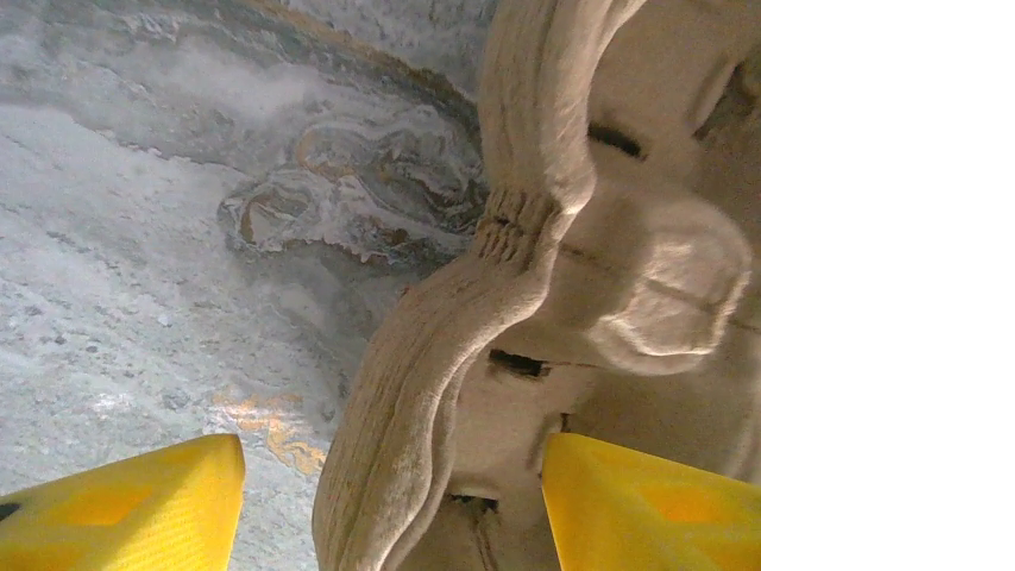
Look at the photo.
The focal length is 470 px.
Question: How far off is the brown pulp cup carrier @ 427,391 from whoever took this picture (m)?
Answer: Around 0.09 meters.

